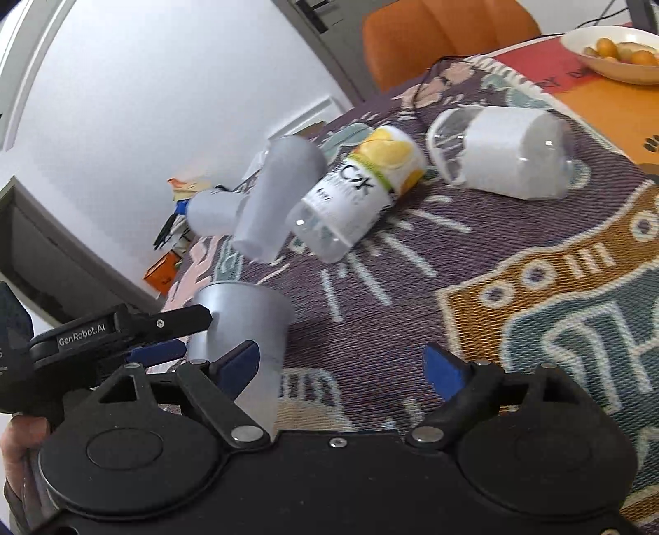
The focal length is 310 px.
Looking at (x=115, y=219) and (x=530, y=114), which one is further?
(x=115, y=219)

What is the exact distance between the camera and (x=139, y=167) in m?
1.71

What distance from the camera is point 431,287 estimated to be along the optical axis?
0.20 metres

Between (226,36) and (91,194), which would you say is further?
(91,194)

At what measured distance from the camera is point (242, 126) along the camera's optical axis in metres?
1.60

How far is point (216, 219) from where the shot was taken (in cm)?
41.3

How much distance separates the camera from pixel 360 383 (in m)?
0.19

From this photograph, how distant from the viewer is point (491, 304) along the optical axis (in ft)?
0.54

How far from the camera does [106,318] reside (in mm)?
125

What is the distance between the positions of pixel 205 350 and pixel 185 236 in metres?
2.21

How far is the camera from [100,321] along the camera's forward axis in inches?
4.81

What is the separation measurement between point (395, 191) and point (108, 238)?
9.180ft

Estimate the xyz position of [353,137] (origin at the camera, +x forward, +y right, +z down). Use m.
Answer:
(0.420, 0.022, -0.198)

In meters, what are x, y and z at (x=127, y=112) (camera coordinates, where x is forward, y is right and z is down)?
(1.415, -1.341, -1.022)

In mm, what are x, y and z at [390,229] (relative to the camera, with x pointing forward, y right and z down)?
(254, 43, -36)

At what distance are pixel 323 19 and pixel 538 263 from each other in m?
1.62

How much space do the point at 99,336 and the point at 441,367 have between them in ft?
0.53

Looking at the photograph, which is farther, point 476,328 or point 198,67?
point 198,67

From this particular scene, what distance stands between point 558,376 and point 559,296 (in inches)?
3.46

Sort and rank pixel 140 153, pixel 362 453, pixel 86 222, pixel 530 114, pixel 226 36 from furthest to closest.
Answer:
pixel 86 222 → pixel 140 153 → pixel 226 36 → pixel 530 114 → pixel 362 453

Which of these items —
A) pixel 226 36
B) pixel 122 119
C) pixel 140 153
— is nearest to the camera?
pixel 226 36

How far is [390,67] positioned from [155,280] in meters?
2.49

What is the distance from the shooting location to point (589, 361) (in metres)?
0.11
